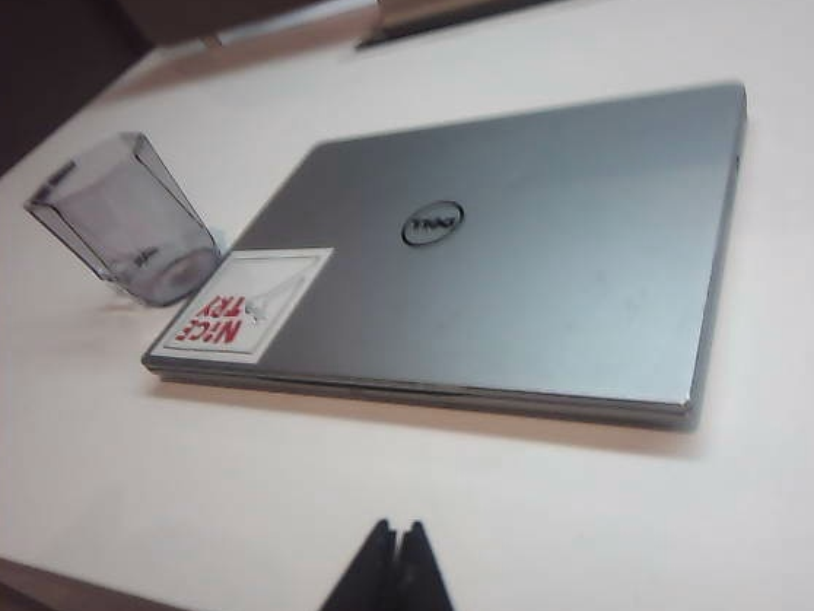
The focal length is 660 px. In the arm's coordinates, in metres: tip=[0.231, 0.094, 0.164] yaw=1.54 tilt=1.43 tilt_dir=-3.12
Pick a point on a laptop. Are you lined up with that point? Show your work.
Laptop: pixel (521, 263)
Spot straight below the gripper: below the picture
Gap right in the picture ≈ -0.009 m
Gap up in the picture ≈ 0.221 m
Picture right, in the arm's axes = (cos(yaw), sin(yaw)) = (cos(1.54), sin(1.54)) = (0.031, 1.000)
Picture up, in the arm's axes = (-sin(yaw), cos(yaw)) = (-1.000, 0.031)
Move = gap right × picture right + gap up × picture up = -0.009 × (0.031, 1.000) + 0.221 × (-1.000, 0.031) = (-0.221, -0.002) m
New position = tip + move = (0.231, 0.094) + (-0.221, -0.002) = (0.010, 0.092) m
Distance to move = √((-0.221)² + (-0.002)²) = 0.221 m
Lined up (within 0.02 m)? 0.221 ≥ 0.02, so no
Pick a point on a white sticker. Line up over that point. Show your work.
White sticker: pixel (239, 311)
Spot straight below the gripper: below the picture
Gap right in the picture ≈ -0.185 m
Gap up in the picture ≈ 0.247 m
Picture right, in the arm's axes = (cos(yaw), sin(yaw)) = (cos(1.54), sin(1.54)) = (0.031, 1.000)
Picture up, in the arm's axes = (-sin(yaw), cos(yaw)) = (-1.000, 0.031)
Move = gap right × picture right + gap up × picture up = -0.185 × (0.031, 1.000) + 0.247 × (-1.000, 0.031) = (-0.253, -0.177) m
New position = tip + move = (0.231, 0.094) + (-0.253, -0.177) = (-0.022, -0.083) m
Distance to move = √((-0.253)² + (-0.177)²) = 0.309 m
Already lined up (within 0.02 m)? 0.309 ≥ 0.02, so no
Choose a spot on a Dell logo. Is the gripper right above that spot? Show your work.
Dell logo: pixel (436, 219)
Spot straight below the gripper: below the picture
Gap right in the picture ≈ -0.058 m
Gap up in the picture ≈ 0.280 m
Picture right, in the arm's axes = (cos(yaw), sin(yaw)) = (cos(1.54), sin(1.54)) = (0.031, 1.000)
Picture up, in the arm's axes = (-sin(yaw), cos(yaw)) = (-1.000, 0.031)
Move = gap right × picture right + gap up × picture up = -0.058 × (0.031, 1.000) + 0.280 × (-1.000, 0.031) = (-0.282, -0.049) m
New position = tip + move = (0.231, 0.094) + (-0.282, -0.049) = (-0.051, 0.045) m
Distance to move = √((-0.282)² + (-0.049)²) = 0.286 m
Lined up (within 0.02 m)? 0.286 ≥ 0.02, so no
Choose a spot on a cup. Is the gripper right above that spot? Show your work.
Cup: pixel (113, 204)
Spot straight below the gripper: below the picture
Gap right in the picture ≈ -0.252 m
Gap up in the picture ≈ 0.301 m
Picture right, in the arm's axes = (cos(yaw), sin(yaw)) = (cos(1.54), sin(1.54)) = (0.031, 1.000)
Picture up, in the arm's axes = (-sin(yaw), cos(yaw)) = (-1.000, 0.031)
Move = gap right × picture right + gap up × picture up = -0.252 × (0.031, 1.000) + 0.301 × (-1.000, 0.031) = (-0.309, -0.243) m
New position = tip + move = (0.231, 0.094) + (-0.309, -0.243) = (-0.078, -0.149) m
Distance to move = √((-0.309)² + (-0.243)²) = 0.393 m
Lined up (within 0.02 m)? 0.393 ≥ 0.02, so no
